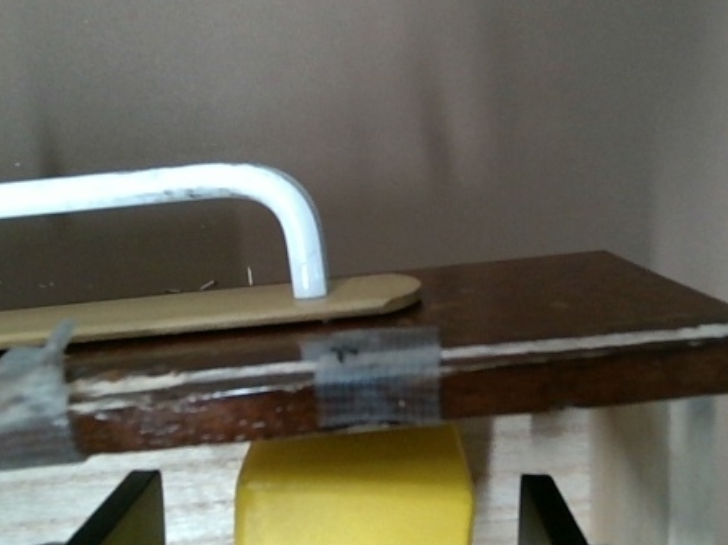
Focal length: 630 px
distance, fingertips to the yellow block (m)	0.029
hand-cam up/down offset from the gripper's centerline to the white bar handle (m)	0.079 up
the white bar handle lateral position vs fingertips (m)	0.014 to the left
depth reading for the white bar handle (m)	0.135
